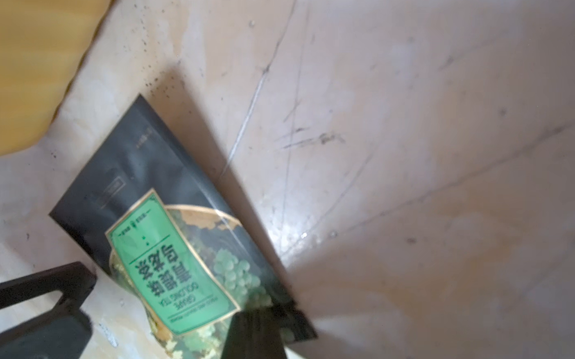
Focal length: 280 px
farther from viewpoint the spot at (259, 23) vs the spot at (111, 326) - The spot at (111, 326)
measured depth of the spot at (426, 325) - 80 millimetres
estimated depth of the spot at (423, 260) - 77 millimetres
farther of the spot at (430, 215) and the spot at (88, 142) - The spot at (88, 142)
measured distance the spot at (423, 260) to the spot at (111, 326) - 161 millimetres
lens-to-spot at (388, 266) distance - 80 millimetres
